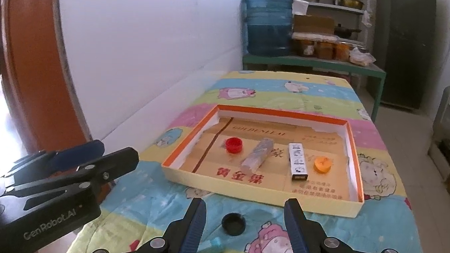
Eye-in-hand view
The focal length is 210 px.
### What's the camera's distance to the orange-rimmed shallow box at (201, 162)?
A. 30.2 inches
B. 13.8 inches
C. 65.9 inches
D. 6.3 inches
B

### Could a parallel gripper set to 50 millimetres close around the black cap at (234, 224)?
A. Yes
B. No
A

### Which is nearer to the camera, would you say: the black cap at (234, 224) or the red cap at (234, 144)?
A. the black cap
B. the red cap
A

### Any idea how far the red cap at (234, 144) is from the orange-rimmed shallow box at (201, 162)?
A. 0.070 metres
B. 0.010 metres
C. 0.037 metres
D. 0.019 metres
A

